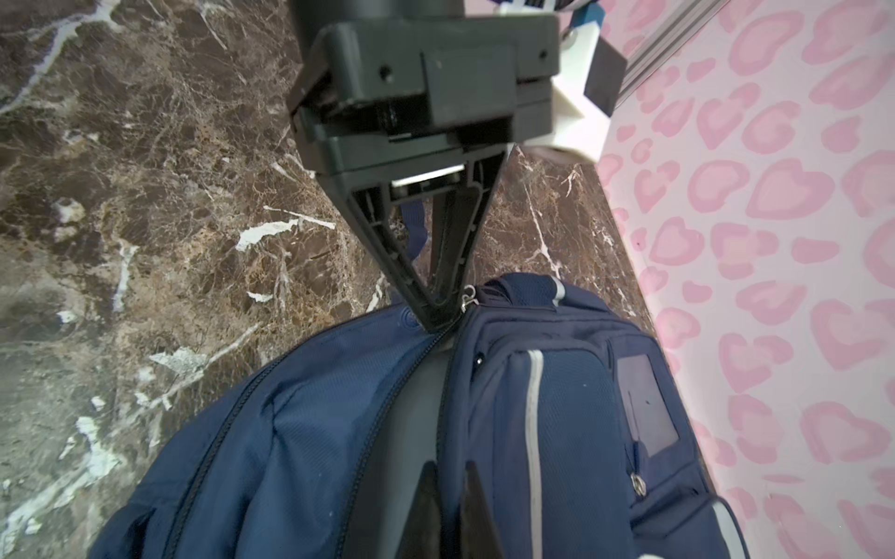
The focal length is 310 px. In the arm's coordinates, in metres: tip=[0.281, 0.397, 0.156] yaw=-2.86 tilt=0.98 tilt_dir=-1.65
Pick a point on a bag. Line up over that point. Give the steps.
Bag: at (306, 497)
Going straight down, the gripper lands at: (337, 442)
Offset right in the image ≈ -0.027 m
Offset up in the image ≈ -0.017 m
Image right, in the arm's axes = (cos(yaw), sin(yaw)) = (cos(-2.86), sin(-2.86)) = (-0.961, -0.278)
Image up, in the arm's axes = (-sin(yaw), cos(yaw)) = (0.278, -0.961)
Move = offset right × image right + offset up × image up = -0.027 × (-0.961, -0.278) + (-0.017) × (0.278, -0.961) = (0.021, 0.024) m
Goal = tip + move = (0.281, 0.397) + (0.021, 0.024) = (0.302, 0.421) m
Length of the move = √(0.021² + 0.024²) = 0.032 m
Already lined up (within 0.02 m)? 0.032 ≥ 0.02, so no
